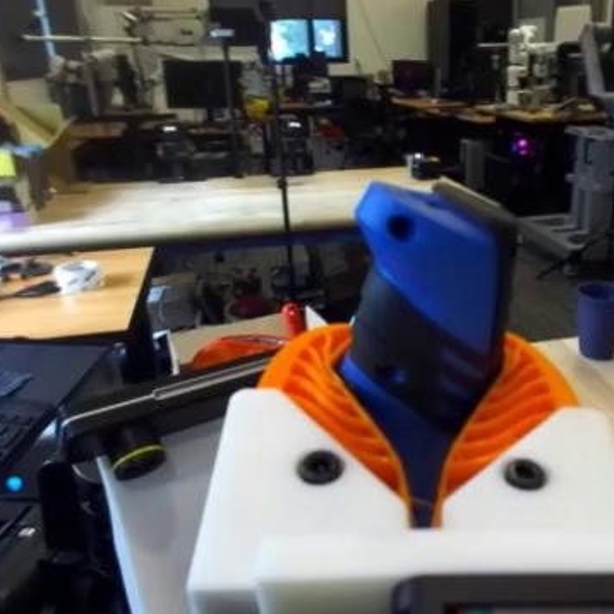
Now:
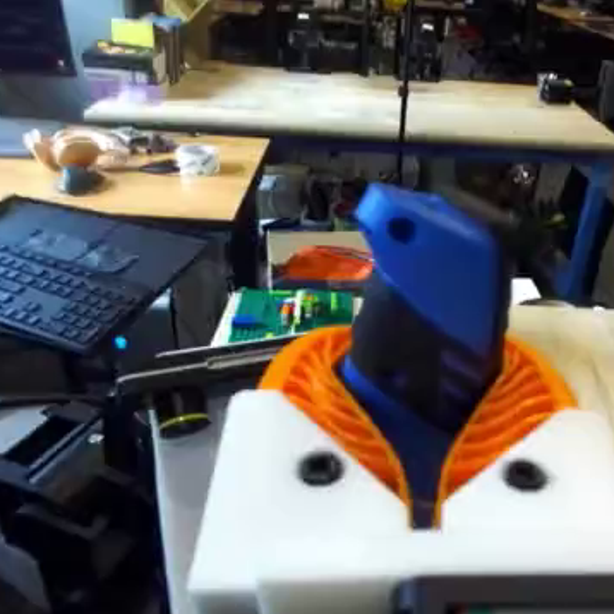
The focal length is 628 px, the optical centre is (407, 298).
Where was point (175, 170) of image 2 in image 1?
[56, 290]
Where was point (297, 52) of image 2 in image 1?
[167, 165]
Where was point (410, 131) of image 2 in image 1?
[295, 220]
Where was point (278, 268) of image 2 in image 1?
[184, 366]
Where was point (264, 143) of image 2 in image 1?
[149, 251]
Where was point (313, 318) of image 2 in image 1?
hidden
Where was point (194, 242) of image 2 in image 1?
[91, 350]
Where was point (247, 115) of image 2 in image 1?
[126, 228]
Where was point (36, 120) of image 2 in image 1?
out of view
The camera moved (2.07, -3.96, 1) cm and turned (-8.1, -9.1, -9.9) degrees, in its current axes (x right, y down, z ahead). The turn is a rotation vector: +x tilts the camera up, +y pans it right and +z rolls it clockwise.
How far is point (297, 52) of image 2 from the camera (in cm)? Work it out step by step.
Match in image 1: (167, 165)
Lens distortion: small
With the camera's turn undone = (167, 165) rotated by (8.1, 9.1, 9.9) degrees = (301, 46)
Disparity in y = 46 - 52 = -6 px, too small to triangulate
Depth by eye ~ 286.0 cm
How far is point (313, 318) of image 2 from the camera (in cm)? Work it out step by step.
Match in image 1: hidden, so can't triangulate
Depth by eye ~ 87.7 cm
